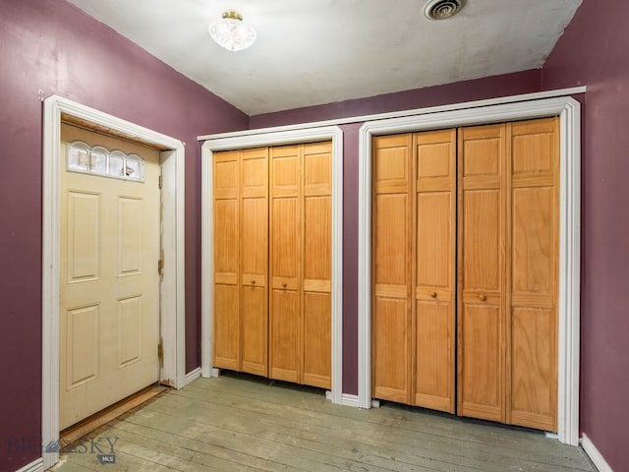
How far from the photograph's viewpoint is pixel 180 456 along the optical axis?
5.93 feet

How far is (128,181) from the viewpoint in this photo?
236 cm

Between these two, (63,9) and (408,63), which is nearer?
(63,9)

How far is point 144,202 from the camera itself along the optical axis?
2.50 metres

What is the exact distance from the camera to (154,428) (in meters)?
2.07

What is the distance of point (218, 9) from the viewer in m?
1.92

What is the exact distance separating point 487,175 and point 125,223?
262 centimetres

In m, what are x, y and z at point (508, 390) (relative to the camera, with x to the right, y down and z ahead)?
(1.27, 1.01, 2.03)

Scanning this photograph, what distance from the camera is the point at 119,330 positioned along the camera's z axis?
2.30 meters

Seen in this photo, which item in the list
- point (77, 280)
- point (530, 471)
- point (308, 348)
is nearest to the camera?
point (530, 471)

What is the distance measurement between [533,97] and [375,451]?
2.35 metres

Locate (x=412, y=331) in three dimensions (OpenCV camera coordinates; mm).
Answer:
(708, 694, 2254)

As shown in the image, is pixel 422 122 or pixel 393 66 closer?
pixel 422 122

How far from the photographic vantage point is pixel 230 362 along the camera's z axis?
2.77 m

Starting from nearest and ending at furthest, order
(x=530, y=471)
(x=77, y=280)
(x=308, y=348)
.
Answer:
(x=530, y=471) → (x=77, y=280) → (x=308, y=348)

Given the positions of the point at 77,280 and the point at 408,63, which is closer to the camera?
the point at 77,280

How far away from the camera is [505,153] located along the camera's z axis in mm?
2035

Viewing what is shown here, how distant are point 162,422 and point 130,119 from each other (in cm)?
212

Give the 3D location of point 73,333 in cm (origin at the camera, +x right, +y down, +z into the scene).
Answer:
(-156, 63, 201)

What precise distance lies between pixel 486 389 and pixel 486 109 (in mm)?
1854

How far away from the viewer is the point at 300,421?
7.11 feet

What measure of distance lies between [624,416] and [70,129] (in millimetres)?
3412

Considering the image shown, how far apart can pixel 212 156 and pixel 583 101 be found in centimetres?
269
